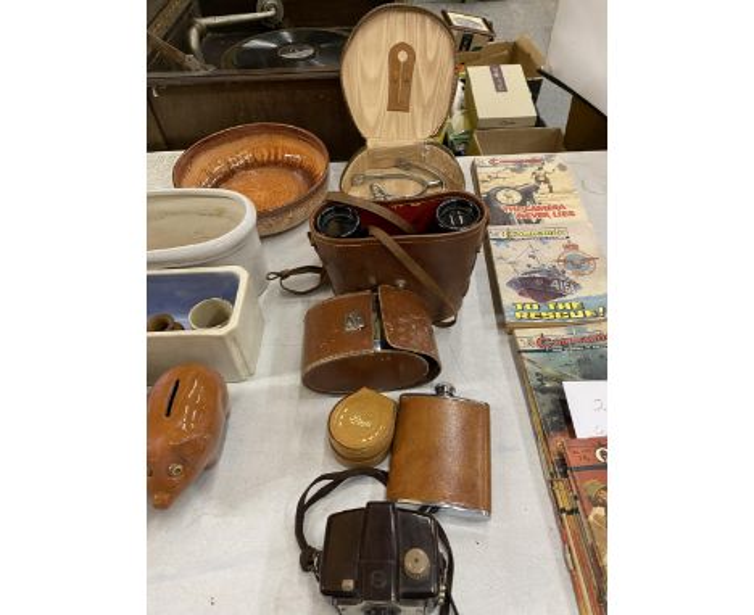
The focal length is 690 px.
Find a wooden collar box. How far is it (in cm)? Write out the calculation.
Position in the image: (400, 103)
Opposite edges: (398, 5), (400, 197)
Size in pixels = sqrt((400 - 398)^2 + (197 - 5)^2) = 192 px
Actual size ≈ 25.8 cm
Distance = focal length * actual size / size in pixels = 690 * 25.8 / 192 = 92.7 cm
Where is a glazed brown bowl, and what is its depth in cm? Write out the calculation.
Position in the image: (261, 171)
Opposite edges: (181, 155), (326, 182)
Size in pixels = sqrt((326 - 181)^2 + (182 - 155)^2) = 147 px
Actual size ≈ 20.3 cm
Distance = focal length * actual size / size in pixels = 690 * 20.3 / 147 = 95.3 cm
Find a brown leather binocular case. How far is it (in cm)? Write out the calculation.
Position in the image: (403, 248)
Opposite edges: (310, 237), (476, 258)
Size in pixels = sqrt((476 - 310)^2 + (258 - 237)^2) = 167 px
Actual size ≈ 17.1 cm
Distance = focal length * actual size / size in pixels = 690 * 17.1 / 167 = 70.7 cm
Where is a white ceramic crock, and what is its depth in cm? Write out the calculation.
Position in the image: (203, 232)
Opposite edges: (147, 214), (261, 250)
Size in pixels = sqrt((261 - 147)^2 + (250 - 214)^2) = 120 px
Actual size ≈ 13.9 cm
Distance = focal length * actual size / size in pixels = 690 * 13.9 / 120 = 79.9 cm
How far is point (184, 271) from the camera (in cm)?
73.7
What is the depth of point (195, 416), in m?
0.639
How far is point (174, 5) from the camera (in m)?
1.183
